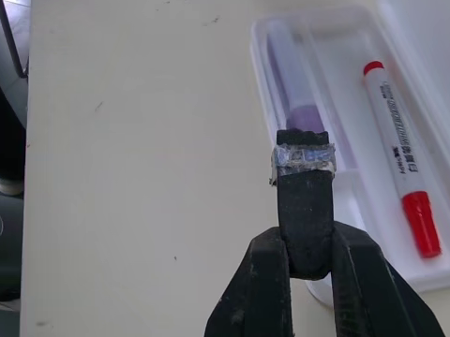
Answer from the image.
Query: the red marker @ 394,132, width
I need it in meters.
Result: That'd be about 0.013 m.
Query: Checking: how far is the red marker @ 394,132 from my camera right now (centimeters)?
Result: Close to 20.0 cm.
